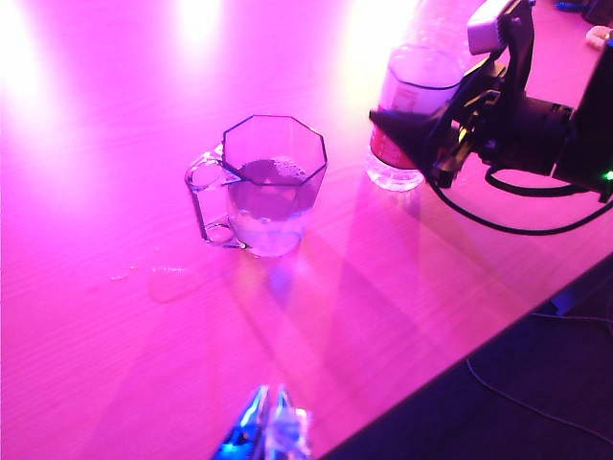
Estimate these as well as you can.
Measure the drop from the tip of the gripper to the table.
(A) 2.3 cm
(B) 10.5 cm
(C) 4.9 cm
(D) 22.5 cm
D
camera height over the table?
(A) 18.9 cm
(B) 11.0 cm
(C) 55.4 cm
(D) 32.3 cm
D
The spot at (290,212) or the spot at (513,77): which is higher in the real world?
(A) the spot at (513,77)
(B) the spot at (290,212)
A
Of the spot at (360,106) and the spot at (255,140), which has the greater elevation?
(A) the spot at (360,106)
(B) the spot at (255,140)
B
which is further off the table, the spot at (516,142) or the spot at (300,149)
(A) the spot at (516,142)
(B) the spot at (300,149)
A
